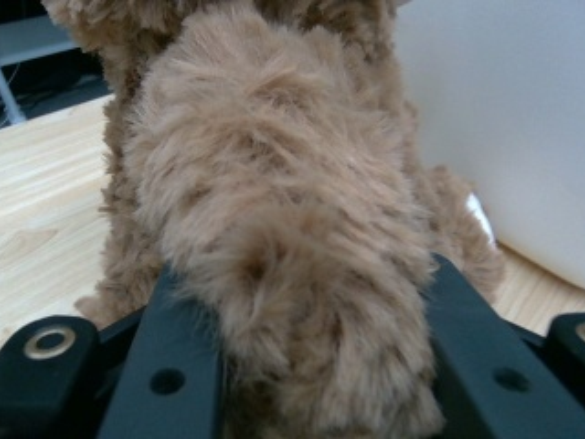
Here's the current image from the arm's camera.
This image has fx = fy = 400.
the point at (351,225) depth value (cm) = 7
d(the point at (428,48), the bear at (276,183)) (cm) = 20
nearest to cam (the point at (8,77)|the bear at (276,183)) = bear at (276,183)
